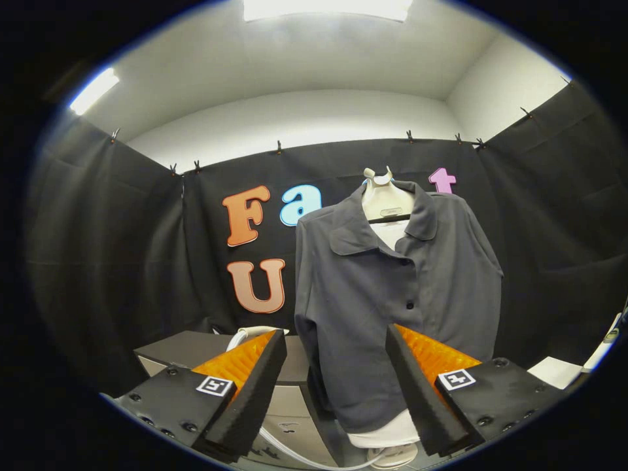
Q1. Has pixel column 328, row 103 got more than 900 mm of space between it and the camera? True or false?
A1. true

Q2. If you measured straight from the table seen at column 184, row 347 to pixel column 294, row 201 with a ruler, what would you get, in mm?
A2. 887 mm

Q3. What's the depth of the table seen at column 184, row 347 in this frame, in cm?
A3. 47 cm

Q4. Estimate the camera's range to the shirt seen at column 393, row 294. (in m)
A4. 0.36 m

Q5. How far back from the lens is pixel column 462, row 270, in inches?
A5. 14 in

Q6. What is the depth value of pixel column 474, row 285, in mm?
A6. 330 mm

